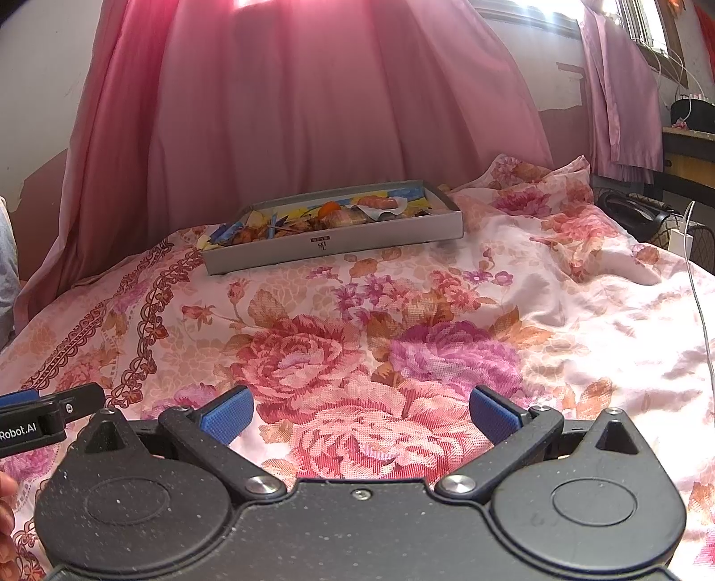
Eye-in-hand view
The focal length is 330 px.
Prompt: At which pixel can you see a pink curtain, and how far away, in cm? If something is missing from the image, reply "None".
Response: (313, 98), 59.1 cm

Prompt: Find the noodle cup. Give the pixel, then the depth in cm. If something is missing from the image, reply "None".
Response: None

Prompt: What depth would a depth sensor at the camera report for the shallow grey box at (358, 244)? Measure in cm. Digits only. If something is missing from the image, reply "None".
Response: 40.8

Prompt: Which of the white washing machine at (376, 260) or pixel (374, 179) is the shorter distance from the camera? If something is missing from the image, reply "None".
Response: None

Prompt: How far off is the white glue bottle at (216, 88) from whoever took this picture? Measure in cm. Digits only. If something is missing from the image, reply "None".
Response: None

Prompt: For this image, determine the depth of pixel (216, 253). Measure in cm. Digits only.
Response: 40.9

